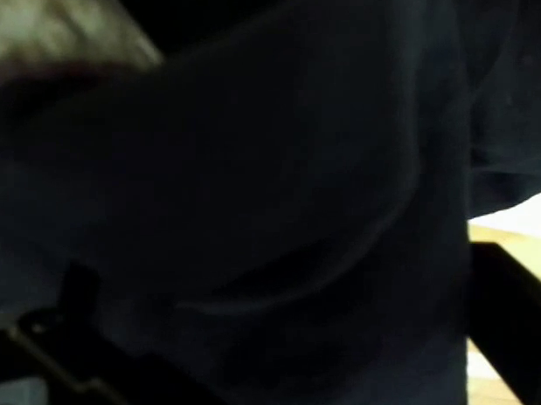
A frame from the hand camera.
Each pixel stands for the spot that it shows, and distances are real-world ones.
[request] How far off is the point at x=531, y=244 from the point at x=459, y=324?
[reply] Straight line: 21.8 cm.
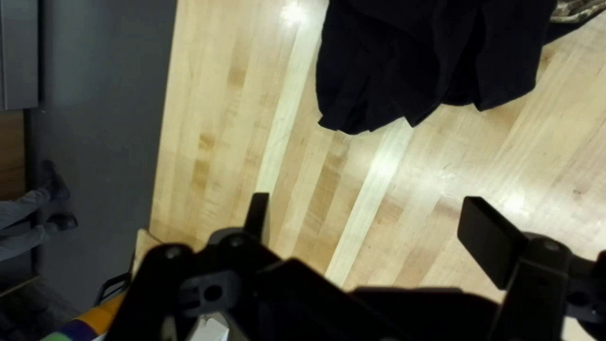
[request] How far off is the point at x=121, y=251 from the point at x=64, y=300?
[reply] Straight line: 102.8 cm.
